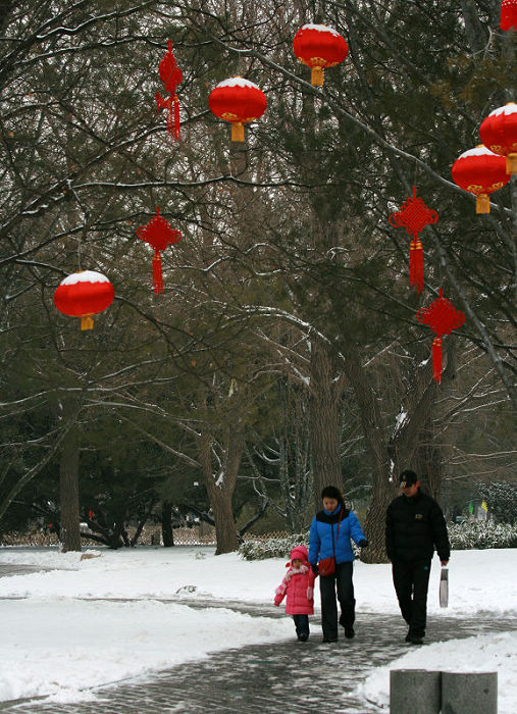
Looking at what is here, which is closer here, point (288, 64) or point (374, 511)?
point (288, 64)

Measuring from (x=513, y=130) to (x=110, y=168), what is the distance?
1390 cm

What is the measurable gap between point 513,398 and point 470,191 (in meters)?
3.42

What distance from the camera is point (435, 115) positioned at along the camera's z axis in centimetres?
1845

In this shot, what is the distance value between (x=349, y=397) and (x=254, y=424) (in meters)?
10.3

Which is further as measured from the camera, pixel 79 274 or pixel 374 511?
pixel 374 511

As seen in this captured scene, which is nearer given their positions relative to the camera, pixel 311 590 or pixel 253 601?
pixel 311 590

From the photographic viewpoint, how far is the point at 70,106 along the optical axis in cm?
2106

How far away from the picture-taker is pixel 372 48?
19766 mm

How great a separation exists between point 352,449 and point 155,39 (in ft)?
153

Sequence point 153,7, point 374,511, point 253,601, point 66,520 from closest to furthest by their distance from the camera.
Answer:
point 153,7 < point 253,601 < point 374,511 < point 66,520

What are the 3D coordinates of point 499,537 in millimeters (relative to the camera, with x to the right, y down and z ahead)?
(5608, 4194, 45125)

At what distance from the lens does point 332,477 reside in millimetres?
39437

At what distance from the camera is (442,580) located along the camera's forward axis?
17578 millimetres

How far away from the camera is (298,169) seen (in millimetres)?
21984

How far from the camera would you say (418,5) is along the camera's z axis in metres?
19.4

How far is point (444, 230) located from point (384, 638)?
4.52 meters

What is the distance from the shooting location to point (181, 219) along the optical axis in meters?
21.7

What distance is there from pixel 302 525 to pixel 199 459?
4287 millimetres

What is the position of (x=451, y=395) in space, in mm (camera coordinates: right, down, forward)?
(4864, 965, 48875)

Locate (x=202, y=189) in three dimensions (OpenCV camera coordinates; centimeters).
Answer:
(-77, -231, 2667)

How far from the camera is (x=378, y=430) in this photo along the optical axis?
38.2 meters

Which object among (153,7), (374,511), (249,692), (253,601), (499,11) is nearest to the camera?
(249,692)
